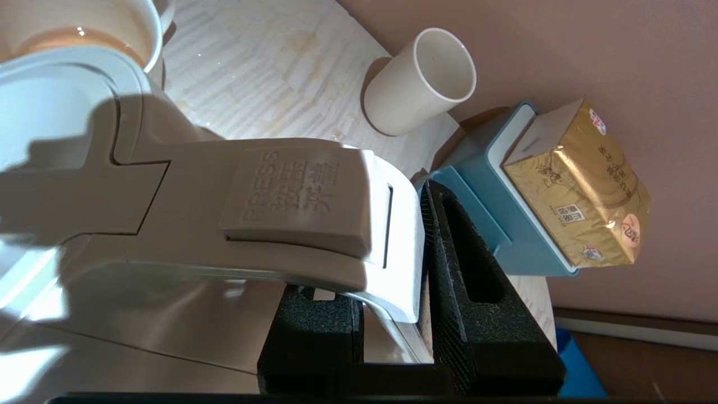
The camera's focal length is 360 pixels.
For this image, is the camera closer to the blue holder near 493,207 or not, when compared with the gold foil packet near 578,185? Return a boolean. false
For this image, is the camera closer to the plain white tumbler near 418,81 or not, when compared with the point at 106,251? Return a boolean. false
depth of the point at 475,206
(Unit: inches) 15.1 inches
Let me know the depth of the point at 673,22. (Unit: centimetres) 28.0 centimetres
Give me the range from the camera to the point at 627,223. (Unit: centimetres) 32.4 centimetres
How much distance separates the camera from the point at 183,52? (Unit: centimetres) 31.2 centimetres
